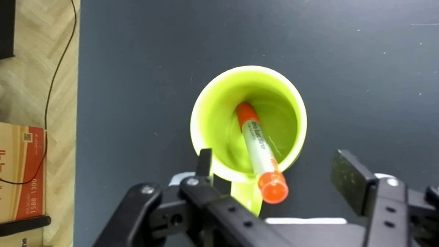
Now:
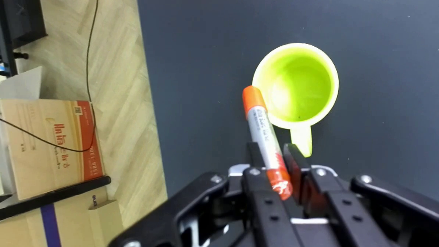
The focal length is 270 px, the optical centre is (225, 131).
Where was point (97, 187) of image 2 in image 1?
[32, 229]
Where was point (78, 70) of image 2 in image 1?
[39, 94]
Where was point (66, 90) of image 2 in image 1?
[21, 114]
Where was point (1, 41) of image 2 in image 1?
out of view
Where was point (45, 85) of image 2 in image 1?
out of view
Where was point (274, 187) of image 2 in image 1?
moved
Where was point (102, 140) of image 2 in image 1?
[49, 173]
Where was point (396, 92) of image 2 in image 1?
[372, 141]
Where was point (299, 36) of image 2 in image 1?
[262, 64]
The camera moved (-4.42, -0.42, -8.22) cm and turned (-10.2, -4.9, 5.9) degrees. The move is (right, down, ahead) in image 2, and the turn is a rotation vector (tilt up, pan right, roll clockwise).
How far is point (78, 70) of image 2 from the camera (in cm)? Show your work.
Same point in image 1: (39, 94)
Lens distortion: small
Corrected for the turn = (39, 94) rotated by (10.2, 4.9, -5.9) degrees = (61, 65)
Disparity in x = 61 - 78 = -17 px
Pixels from centre = 61 - 225 = -164 px
Depth = (focal length * move right - pixels from centre * move ahead) / disparity = (270 * (-4.42) - (-164) * (-8.22)) / (-17) = (-1193.4 - 1348.08) / (-17) = -2541.48 / (-17) = 149.5 cm
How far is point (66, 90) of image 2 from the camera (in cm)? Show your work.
Same point in image 1: (21, 114)
Lens distortion: small
Corrected for the turn = (21, 114) rotated by (10.2, 4.9, -5.9) degrees = (49, 87)
Disparity in x = 49 - 66 = -17 px
Pixels from centre = 49 - 225 = -176 px
Depth = (focal length * move right - pixels from centre * move ahead) / disparity = (270 * (-4.42) - (-176) * (-8.22)) / (-17) = (-1193.4 - 1446.72) / (-17) = -2640.12 / (-17) = 155.3 cm
